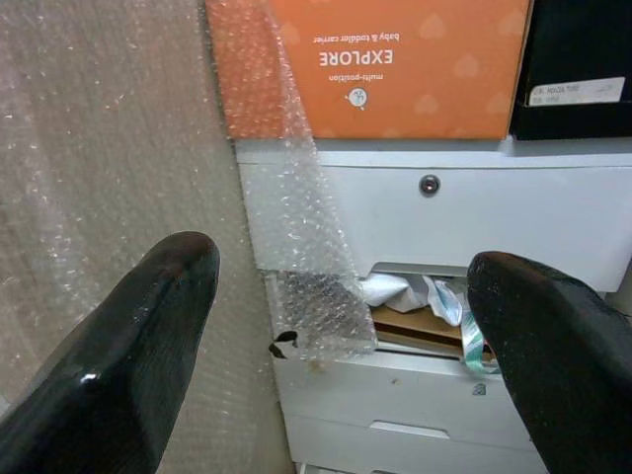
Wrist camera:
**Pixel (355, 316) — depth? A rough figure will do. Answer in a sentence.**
The range from the camera to pixel (355, 316) is 0.47 m.

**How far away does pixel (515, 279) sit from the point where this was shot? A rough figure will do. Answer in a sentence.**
The depth at pixel (515, 279) is 0.08 m.

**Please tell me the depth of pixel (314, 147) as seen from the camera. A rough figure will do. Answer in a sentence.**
Measured from the camera, pixel (314, 147) is 0.40 m away.

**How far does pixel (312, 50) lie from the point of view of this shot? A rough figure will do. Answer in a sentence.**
The distance from the camera to pixel (312, 50) is 0.35 m.

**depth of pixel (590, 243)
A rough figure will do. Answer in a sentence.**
The distance between the camera and pixel (590, 243) comes out to 0.41 m.

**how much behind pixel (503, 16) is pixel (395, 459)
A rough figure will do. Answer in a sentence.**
From the viewpoint, pixel (395, 459) is farther than pixel (503, 16) by approximately 0.31 m.

